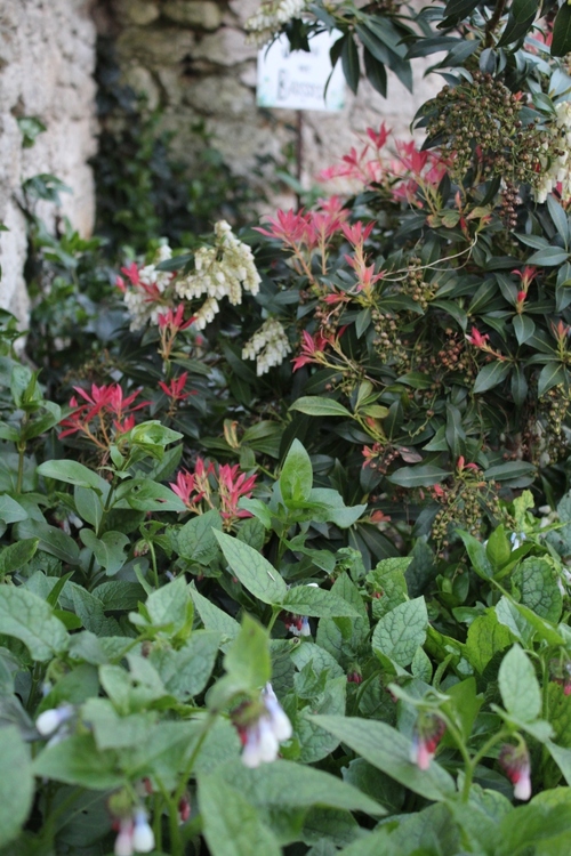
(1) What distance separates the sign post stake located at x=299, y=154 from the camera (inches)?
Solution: Around 98.5 inches
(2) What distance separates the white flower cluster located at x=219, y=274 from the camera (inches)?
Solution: Around 55.6 inches
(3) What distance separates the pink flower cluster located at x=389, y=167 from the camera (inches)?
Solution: Around 59.7 inches
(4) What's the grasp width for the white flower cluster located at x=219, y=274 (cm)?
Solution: Around 11.1 centimeters
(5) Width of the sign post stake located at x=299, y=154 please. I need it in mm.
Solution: Around 14 millimeters
